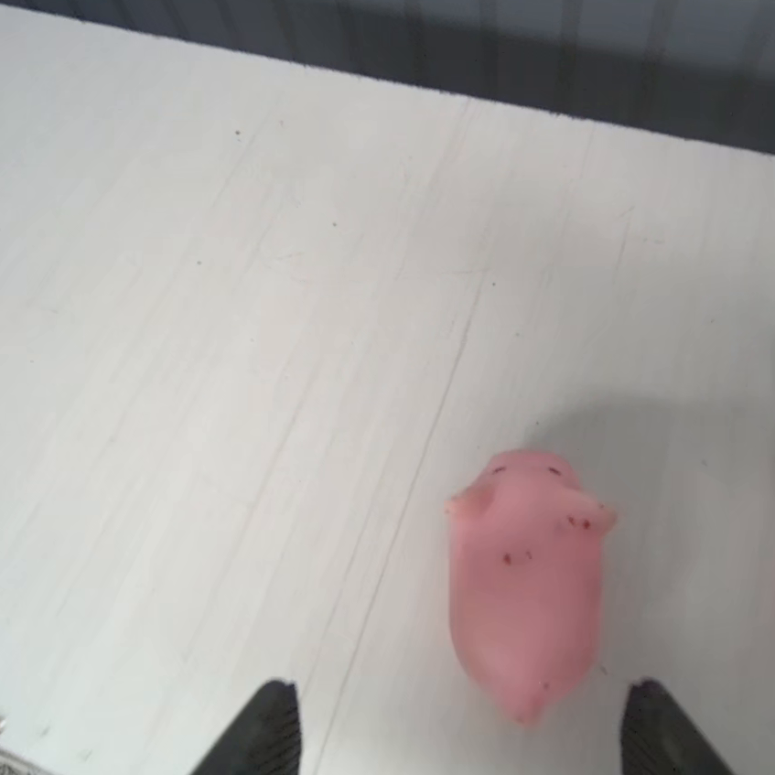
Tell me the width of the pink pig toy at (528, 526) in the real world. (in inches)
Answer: The pink pig toy at (528, 526) is roughly 1.1 in across.
